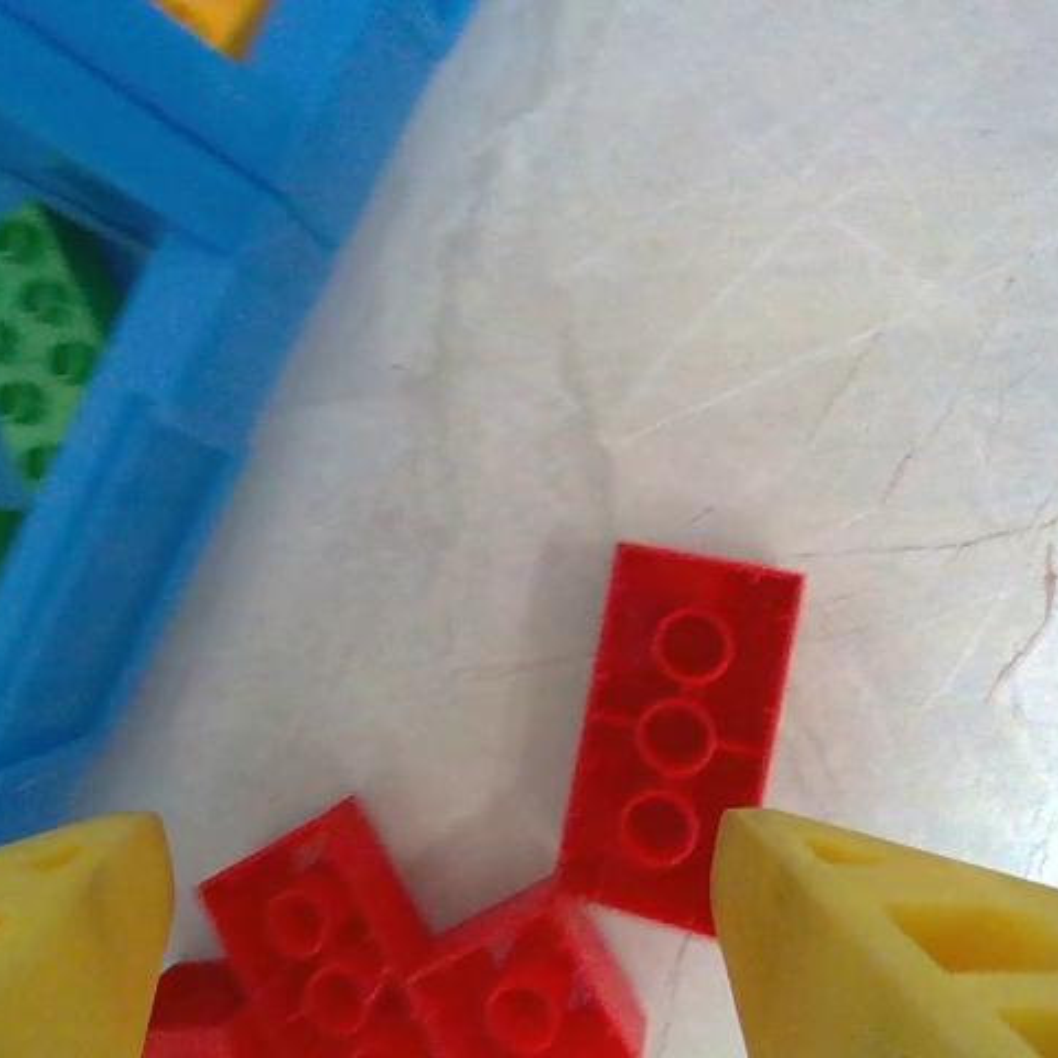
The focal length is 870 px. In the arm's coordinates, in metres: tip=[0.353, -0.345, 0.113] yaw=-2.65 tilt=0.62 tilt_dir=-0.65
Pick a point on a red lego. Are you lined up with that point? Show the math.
Red lego: at (697, 629)
Spot straight below the gripper: (558, 744)
Error right in the image: about 0.028 m
Error up in the image: about 0.024 m
Image right, in the arm's axes = (cos(yaw), sin(yaw)) = (cos(-2.65), sin(-2.65)) = (-0.882, -0.472)
Image up, in the arm's axes = (-sin(yaw), cos(yaw)) = (0.472, -0.882)
Move = error right * image right + error up * image up = 0.028 * (-0.882, -0.472) + 0.024 * (0.472, -0.882) = (-0.013, -0.034) m
New position = tip + move = (0.353, -0.345) + (-0.013, -0.034) = (0.340, -0.379) m
Length of the move = sqrt((-0.013)^2 + (-0.034)^2) = 0.036 m
Lined up (within 0.02 m)? 0.036 >= 0.02, so no
